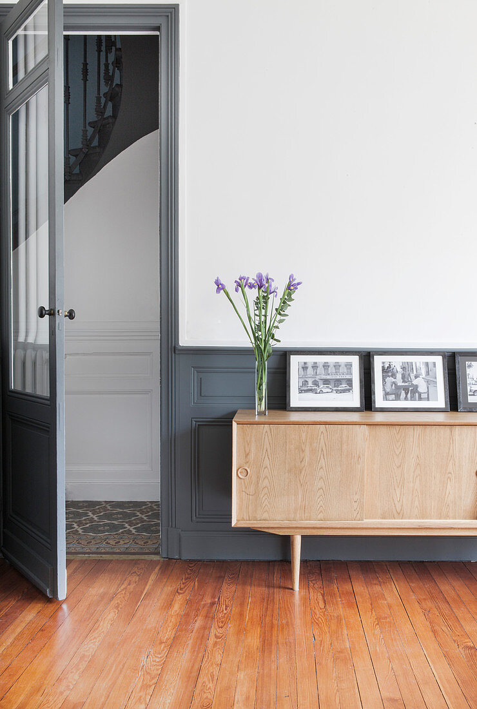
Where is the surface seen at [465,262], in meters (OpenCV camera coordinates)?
(1.12, -0.45, 2.73)

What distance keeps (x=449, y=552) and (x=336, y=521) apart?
0.78m

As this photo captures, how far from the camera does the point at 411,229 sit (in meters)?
2.72

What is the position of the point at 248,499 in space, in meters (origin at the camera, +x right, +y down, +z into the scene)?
(0.04, 0.62, 2.37)

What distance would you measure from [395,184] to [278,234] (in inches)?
24.5

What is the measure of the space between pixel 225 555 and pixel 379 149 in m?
2.15

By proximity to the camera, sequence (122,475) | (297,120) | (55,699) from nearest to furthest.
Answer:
(55,699)
(297,120)
(122,475)

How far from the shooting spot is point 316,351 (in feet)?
8.89

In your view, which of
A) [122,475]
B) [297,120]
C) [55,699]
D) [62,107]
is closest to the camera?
[55,699]

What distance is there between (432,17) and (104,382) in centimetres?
280

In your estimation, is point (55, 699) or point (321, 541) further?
point (321, 541)

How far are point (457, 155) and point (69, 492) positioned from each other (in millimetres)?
3089

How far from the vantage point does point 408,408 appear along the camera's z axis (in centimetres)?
268

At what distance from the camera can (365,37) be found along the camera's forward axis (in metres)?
2.68

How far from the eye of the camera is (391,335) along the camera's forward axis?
9.00ft

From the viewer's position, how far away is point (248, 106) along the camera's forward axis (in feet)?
8.86

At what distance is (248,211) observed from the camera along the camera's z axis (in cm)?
272

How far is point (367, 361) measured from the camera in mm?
2754

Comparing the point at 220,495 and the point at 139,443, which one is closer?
the point at 220,495

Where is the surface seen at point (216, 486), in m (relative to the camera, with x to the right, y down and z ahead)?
(-0.11, 0.66, 2.77)

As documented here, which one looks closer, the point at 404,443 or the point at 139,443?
the point at 404,443

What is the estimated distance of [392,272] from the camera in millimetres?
2732

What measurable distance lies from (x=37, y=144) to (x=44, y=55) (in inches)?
14.1
